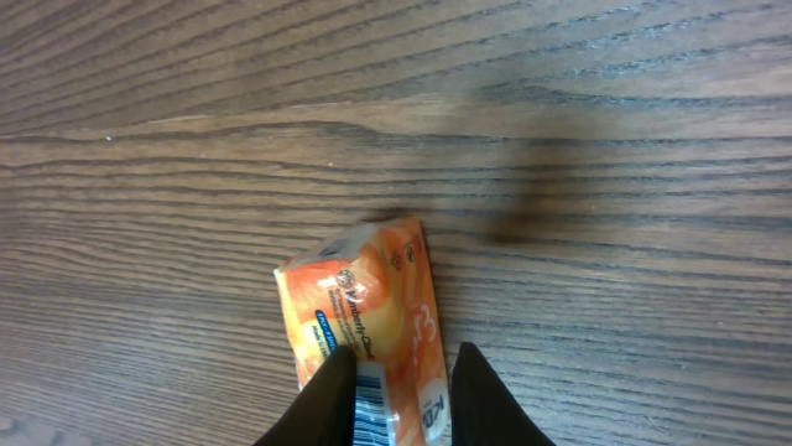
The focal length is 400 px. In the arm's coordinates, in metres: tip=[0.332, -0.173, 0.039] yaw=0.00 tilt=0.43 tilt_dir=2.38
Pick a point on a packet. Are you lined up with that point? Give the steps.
Packet: pixel (355, 289)
Where the gripper would land: (393, 366)
Error right in the image ~ -0.007 m
Error up in the image ~ 0.020 m
Image right, in the arm's axes = (cos(yaw), sin(yaw)) = (cos(0.00), sin(0.00)) = (1.000, 0.000)
Image up, in the arm's axes = (-sin(yaw), cos(yaw)) = (0.000, 1.000)
Move = error right * image right + error up * image up = -0.007 * (1.000, 0.000) + 0.020 * (0.000, 1.000) = (-0.007, 0.020) m
Goal = tip + move = (0.332, -0.173) + (-0.007, 0.020) = (0.325, -0.153) m
Length of the move = sqrt((-0.007)**2 + 0.020**2) = 0.021 m
Lined up (within 0.02 m)? 0.021 >= 0.02, so no
